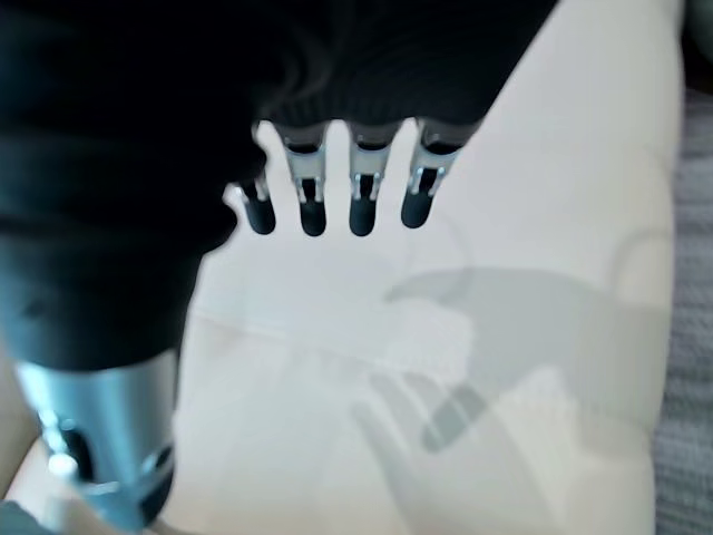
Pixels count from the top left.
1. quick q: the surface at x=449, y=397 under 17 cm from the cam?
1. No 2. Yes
1. No
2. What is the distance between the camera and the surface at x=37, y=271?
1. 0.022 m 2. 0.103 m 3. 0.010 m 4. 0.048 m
4. 0.048 m
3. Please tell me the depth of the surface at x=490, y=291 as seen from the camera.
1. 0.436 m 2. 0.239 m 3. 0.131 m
2. 0.239 m
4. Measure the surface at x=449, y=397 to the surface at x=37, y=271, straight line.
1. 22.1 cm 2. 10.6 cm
1. 22.1 cm
